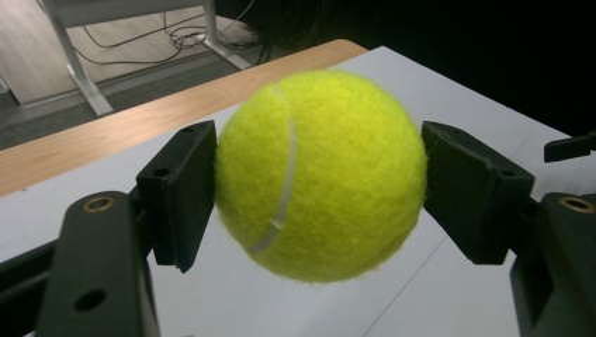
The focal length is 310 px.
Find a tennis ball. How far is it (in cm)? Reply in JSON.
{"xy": [321, 157], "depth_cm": 8.0}
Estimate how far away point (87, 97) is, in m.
1.408
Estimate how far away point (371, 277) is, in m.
0.263
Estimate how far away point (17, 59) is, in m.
1.633
